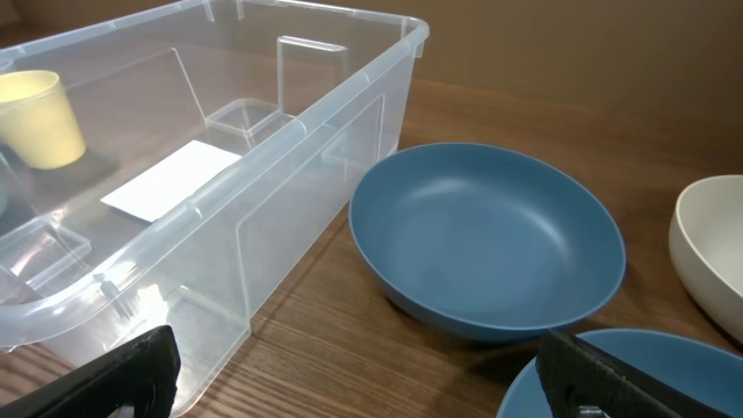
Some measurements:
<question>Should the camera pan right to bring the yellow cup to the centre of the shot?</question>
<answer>no</answer>
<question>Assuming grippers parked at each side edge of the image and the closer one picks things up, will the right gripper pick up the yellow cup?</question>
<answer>no</answer>
